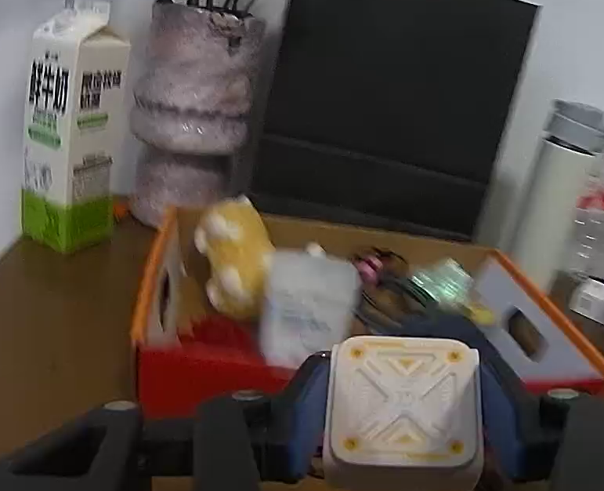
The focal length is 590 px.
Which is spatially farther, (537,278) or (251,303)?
(537,278)

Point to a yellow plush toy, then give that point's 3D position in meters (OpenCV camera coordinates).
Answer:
(234, 261), at (-0.054, 0.013, 0.470)

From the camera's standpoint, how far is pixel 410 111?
1.904 ft

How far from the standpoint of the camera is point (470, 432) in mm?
130

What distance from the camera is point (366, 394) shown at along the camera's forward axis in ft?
0.450

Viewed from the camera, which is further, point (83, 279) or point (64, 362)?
point (83, 279)

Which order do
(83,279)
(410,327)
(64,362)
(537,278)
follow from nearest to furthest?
(64,362), (410,327), (83,279), (537,278)

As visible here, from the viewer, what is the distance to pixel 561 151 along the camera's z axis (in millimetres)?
557

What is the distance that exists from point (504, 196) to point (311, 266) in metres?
0.400

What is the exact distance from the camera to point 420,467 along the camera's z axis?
0.126m

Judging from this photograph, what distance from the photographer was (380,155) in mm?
598

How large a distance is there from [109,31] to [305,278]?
29.6 cm

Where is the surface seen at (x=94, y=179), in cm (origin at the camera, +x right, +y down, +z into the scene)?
(-20.2, -6.1, 53.9)

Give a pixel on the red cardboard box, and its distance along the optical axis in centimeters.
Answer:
(195, 375), 32.4 centimeters

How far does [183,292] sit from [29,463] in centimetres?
44.0

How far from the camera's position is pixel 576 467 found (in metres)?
0.073

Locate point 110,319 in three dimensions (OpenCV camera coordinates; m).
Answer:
(-0.156, 0.060, 0.456)

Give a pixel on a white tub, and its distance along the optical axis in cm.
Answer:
(309, 312), 41.5 cm

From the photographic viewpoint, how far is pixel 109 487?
7.5 centimetres

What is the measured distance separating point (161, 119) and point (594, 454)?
21.72 inches
